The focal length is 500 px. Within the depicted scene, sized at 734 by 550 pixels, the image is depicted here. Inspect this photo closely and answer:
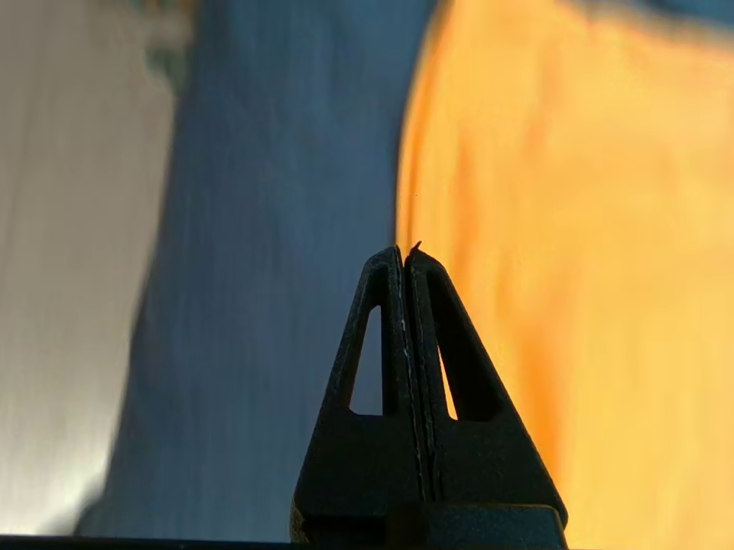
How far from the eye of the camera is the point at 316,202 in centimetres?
23.8

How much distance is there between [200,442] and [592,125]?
25.8cm

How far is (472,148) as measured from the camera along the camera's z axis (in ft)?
0.82

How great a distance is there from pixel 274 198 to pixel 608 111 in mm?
186

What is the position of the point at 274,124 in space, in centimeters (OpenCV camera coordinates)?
(-4.4, -7.1, 23.6)

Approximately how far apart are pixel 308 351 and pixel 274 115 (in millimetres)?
112

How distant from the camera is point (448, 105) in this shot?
24.4 cm

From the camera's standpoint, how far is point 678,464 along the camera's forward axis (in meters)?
0.29

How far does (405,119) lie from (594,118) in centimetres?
10.7

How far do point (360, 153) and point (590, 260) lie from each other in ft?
0.45

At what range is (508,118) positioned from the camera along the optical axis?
0.25 m

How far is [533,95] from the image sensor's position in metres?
0.26

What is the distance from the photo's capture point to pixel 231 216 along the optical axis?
23.5 cm

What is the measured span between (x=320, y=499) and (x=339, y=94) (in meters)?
0.21

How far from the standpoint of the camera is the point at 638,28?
0.28 meters

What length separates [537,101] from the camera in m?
0.26

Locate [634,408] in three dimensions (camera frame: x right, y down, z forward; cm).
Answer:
(14.9, 7.4, 27.8)

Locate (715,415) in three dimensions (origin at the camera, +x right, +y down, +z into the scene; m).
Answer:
(0.205, 0.083, 0.293)
